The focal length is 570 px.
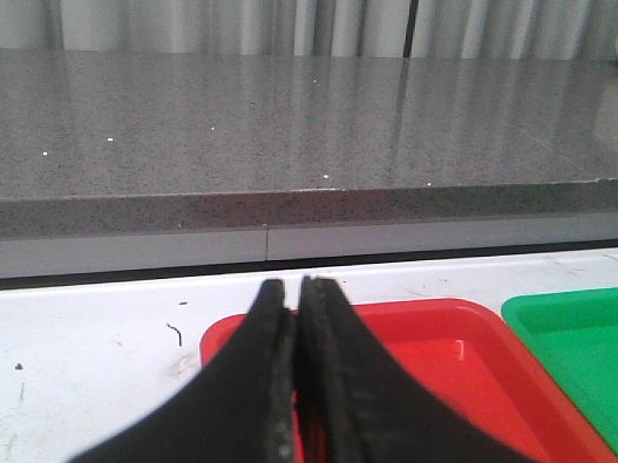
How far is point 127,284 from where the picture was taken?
58.9 centimetres

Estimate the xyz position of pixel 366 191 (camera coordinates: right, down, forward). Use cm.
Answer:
(6.0, -4.2, 60.0)

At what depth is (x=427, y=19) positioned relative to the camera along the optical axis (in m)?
1.20

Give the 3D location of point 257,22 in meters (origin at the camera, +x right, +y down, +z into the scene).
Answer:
(-0.104, -0.420, 1.132)

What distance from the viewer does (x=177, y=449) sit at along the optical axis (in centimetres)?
6.5

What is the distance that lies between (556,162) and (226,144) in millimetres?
400

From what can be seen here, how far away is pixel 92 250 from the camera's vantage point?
1.895 feet

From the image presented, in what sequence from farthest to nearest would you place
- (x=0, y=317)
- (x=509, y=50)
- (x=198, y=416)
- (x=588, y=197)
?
(x=509, y=50) > (x=588, y=197) > (x=0, y=317) > (x=198, y=416)

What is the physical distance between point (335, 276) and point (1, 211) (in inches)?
13.11

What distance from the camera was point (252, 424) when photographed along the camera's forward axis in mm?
70

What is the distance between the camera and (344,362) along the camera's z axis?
87mm

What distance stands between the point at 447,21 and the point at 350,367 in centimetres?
126.3

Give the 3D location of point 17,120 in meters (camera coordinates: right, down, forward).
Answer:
(-0.372, -0.142, 0.725)

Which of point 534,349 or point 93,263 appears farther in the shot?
point 93,263

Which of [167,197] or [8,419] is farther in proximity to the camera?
[167,197]

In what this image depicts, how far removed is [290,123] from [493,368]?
0.42 metres

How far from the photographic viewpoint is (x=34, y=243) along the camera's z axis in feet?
1.84

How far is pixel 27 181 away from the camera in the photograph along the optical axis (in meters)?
0.56

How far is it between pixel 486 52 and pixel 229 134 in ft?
2.61

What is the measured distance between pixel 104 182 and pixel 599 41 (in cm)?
119.0

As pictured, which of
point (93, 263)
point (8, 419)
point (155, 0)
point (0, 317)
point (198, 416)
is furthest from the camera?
point (155, 0)

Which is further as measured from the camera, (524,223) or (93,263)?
(524,223)

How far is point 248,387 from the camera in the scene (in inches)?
3.12
